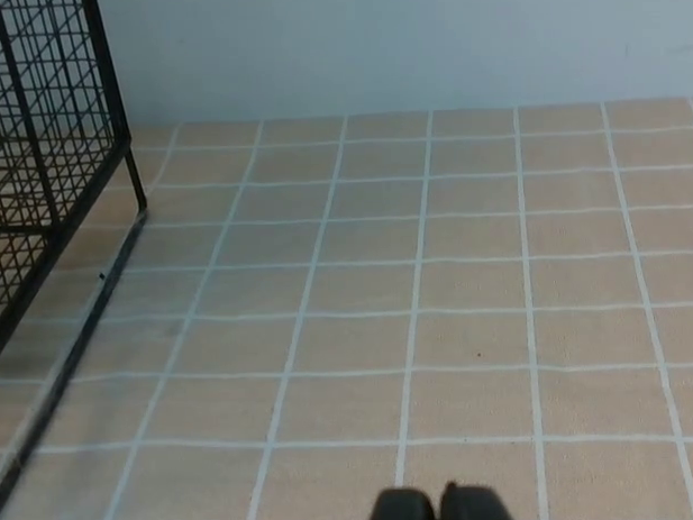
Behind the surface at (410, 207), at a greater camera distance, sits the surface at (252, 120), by 10.2 cm.
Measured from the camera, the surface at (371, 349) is 40.5 cm away.
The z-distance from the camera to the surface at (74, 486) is 35.9 cm.
